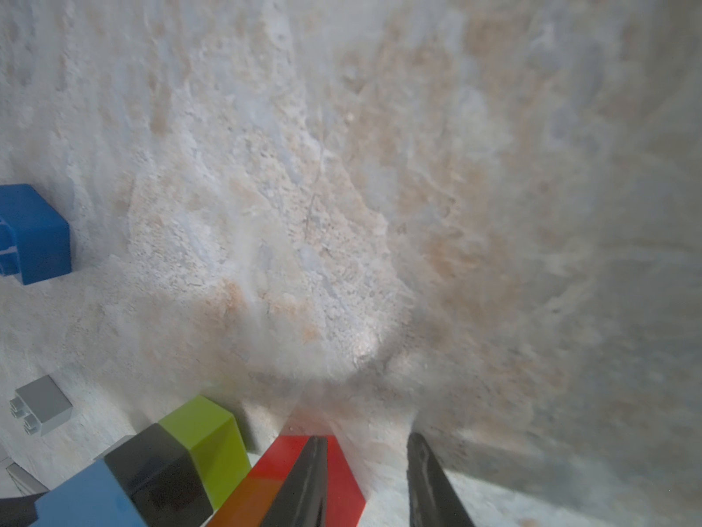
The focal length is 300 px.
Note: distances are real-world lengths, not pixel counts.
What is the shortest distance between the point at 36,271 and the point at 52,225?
26mm

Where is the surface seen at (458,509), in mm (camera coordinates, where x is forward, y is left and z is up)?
(60, -23, -49)

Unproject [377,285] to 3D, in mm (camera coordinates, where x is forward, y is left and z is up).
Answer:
(84, -8, -6)

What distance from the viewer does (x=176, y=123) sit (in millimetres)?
102

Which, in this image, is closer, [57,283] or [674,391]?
[674,391]

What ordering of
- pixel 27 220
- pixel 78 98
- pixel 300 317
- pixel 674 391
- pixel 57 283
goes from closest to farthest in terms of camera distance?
1. pixel 674 391
2. pixel 300 317
3. pixel 78 98
4. pixel 27 220
5. pixel 57 283

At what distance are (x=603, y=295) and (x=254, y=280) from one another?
0.327ft

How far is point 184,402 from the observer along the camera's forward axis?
15.9 cm

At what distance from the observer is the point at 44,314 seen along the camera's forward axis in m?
0.211

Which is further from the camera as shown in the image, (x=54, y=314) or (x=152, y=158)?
(x=54, y=314)

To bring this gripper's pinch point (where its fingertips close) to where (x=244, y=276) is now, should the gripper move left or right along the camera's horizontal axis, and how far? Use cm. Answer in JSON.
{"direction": "left", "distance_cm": 4.3}

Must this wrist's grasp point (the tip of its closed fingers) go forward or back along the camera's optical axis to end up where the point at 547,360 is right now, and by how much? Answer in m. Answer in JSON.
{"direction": "back", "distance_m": 0.024}

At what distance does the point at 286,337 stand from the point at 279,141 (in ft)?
0.201

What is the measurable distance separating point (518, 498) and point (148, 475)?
130 millimetres

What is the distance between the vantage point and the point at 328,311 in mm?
95

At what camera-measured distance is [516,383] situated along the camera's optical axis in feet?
0.240

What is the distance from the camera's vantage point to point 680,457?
6.1 cm

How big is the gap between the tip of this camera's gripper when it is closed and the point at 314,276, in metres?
0.053

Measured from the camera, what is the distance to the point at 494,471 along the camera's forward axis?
8.4 cm

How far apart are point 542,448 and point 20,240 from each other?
0.733 feet

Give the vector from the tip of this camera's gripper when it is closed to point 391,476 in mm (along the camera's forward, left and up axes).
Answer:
(11, -10, -17)

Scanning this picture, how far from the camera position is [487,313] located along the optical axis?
72 mm

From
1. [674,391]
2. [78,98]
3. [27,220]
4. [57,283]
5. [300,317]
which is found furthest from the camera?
[57,283]

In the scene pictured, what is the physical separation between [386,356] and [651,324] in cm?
6.2

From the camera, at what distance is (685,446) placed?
60mm

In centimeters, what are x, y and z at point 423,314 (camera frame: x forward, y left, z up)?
(8.0, -2.0, -1.3)

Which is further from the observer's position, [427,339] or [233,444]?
[233,444]
